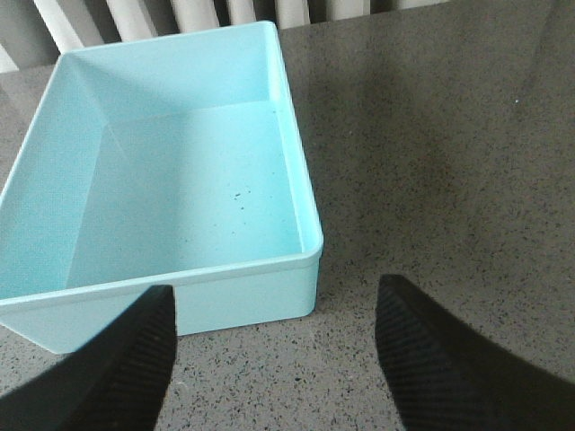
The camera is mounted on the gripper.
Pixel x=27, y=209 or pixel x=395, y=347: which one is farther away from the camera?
It would be pixel x=27, y=209.
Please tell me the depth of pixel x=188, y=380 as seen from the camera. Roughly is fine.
Depth: 336 millimetres.
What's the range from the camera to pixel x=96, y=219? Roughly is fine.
I'd estimate 443 millimetres.
